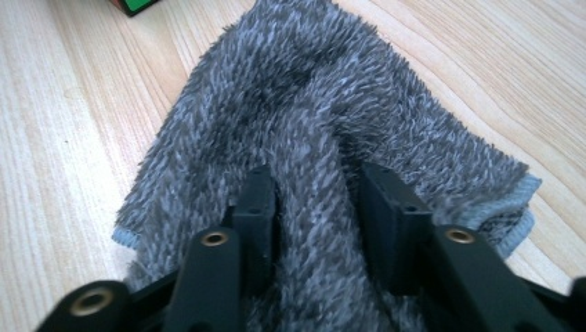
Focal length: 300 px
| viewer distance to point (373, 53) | 0.113 meters |
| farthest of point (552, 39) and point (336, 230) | point (552, 39) |
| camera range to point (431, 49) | 0.162 meters |
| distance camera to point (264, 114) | 0.105 meters |
